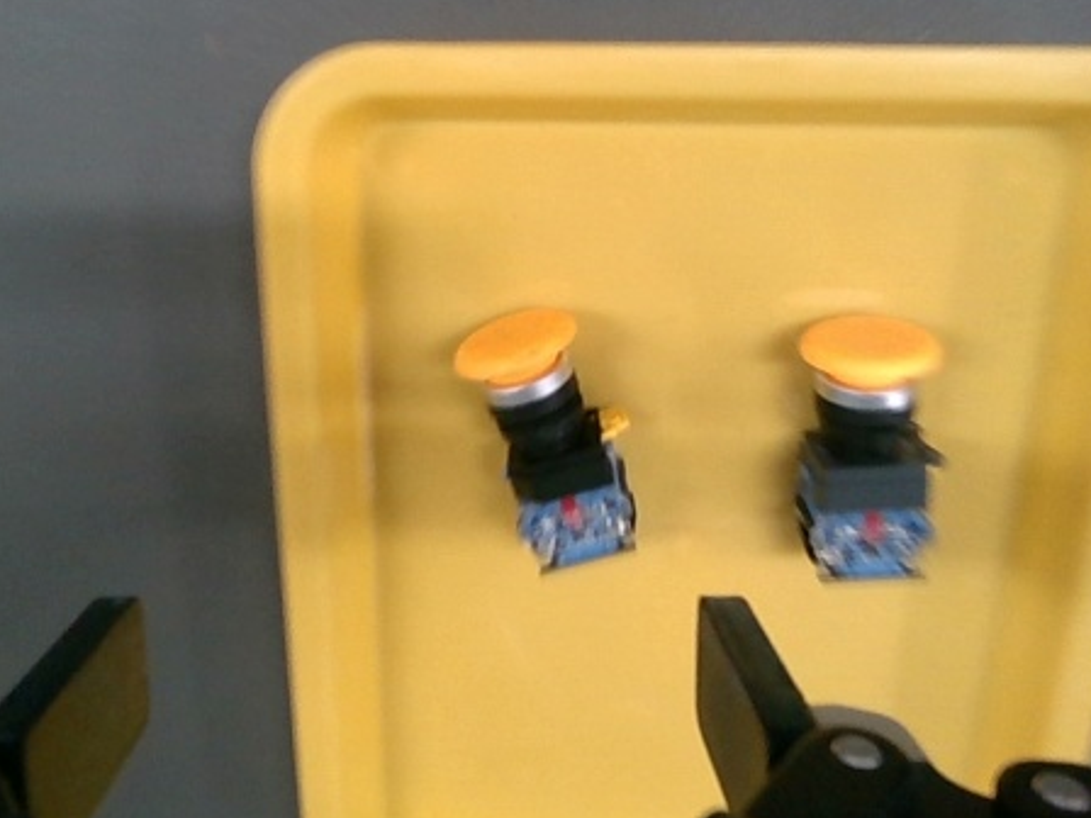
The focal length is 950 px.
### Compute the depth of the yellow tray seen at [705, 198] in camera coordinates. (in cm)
About 29 centimeters from the camera.

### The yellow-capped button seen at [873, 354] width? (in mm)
38 millimeters or so.

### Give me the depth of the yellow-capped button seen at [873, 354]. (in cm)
Roughly 27 centimeters.

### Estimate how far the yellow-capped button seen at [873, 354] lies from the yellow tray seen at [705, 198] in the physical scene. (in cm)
I'd say 7 centimeters.

